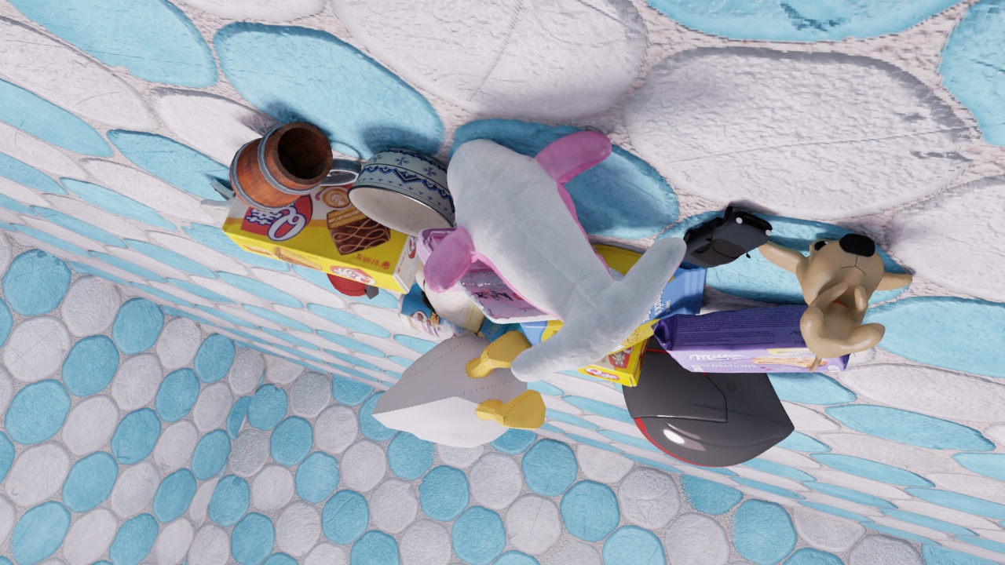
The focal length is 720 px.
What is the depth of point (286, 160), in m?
0.744
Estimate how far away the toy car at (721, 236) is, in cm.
66.2
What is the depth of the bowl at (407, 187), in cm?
74.5
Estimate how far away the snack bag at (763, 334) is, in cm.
81.6
